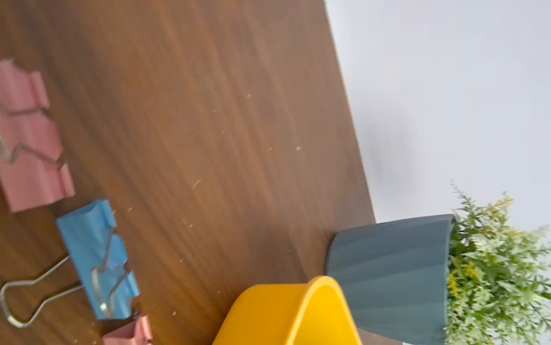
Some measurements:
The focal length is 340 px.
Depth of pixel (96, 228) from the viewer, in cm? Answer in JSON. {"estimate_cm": 15}
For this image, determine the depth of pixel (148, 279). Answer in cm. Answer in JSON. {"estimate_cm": 19}
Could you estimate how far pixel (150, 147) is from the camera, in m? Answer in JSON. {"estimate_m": 0.20}
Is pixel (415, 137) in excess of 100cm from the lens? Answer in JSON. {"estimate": false}
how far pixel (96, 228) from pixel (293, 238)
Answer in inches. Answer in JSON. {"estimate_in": 9}
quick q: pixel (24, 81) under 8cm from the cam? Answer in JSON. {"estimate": false}
